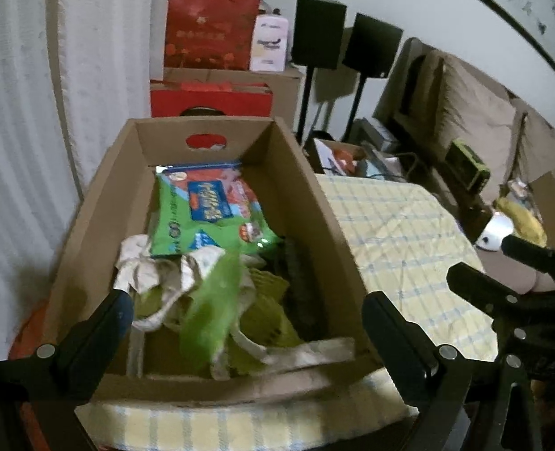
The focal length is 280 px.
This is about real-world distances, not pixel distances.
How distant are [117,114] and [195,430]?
46.9 cm

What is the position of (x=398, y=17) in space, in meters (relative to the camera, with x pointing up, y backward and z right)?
(0.841, -0.821, 0.535)

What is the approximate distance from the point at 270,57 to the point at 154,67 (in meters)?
0.304

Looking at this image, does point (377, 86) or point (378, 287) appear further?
point (377, 86)

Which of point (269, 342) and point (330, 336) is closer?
point (269, 342)

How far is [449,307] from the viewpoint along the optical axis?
1.038 ft

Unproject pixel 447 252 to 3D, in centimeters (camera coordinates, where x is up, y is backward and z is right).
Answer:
(-4.7, -39.6, 28.4)

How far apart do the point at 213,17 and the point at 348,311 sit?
0.675m

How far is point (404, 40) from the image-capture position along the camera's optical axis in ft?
2.934

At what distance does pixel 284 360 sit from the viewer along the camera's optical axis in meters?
0.151

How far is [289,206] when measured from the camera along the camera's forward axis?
0.342 m

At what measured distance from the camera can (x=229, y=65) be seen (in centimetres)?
61.1

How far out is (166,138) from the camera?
37.7 centimetres

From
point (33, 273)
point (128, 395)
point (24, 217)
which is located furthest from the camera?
point (33, 273)

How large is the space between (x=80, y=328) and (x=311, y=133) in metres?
1.095

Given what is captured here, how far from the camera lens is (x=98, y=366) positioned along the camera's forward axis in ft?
0.217

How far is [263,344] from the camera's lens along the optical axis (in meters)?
0.203

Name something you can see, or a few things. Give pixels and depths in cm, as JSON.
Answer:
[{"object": "open cardboard box", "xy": [96, 212], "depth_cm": 21.8}, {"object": "green snack packet", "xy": [204, 212], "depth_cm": 32.0}, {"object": "crumpled white cloth", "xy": [150, 269], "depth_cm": 24.0}]
